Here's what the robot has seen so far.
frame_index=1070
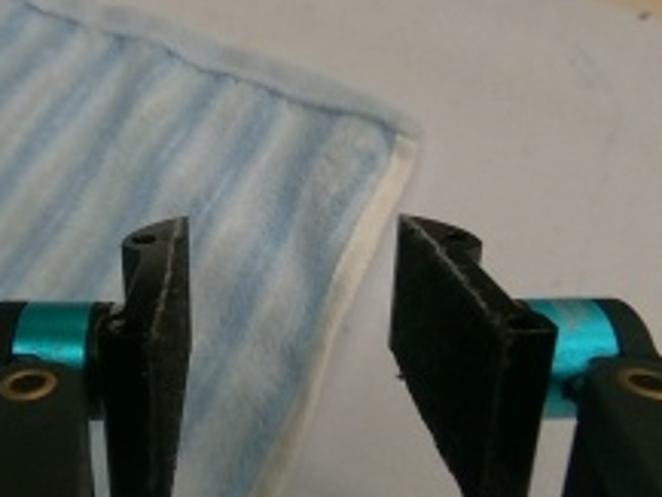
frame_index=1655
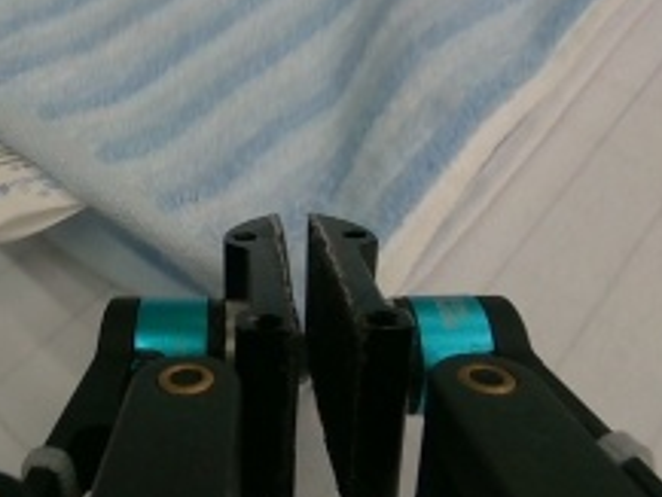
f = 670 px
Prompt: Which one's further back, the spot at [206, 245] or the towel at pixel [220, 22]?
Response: towel at pixel [220, 22]

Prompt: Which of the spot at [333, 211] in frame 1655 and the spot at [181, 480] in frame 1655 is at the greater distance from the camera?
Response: spot at [333, 211] in frame 1655

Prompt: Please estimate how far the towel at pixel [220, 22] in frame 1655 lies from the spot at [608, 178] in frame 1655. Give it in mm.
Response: 108

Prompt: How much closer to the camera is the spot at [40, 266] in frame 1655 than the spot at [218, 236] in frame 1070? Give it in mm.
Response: 38

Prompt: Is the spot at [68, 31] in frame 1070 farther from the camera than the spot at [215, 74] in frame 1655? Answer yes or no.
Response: Yes

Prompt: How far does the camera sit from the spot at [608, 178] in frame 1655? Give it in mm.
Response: 170

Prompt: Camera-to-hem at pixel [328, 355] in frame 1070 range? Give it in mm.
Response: 159

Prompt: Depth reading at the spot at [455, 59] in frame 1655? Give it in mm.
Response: 188

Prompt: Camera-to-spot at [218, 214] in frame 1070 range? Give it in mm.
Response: 176

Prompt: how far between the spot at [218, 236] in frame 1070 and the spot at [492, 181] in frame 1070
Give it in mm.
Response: 80

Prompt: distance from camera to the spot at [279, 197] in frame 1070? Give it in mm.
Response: 182

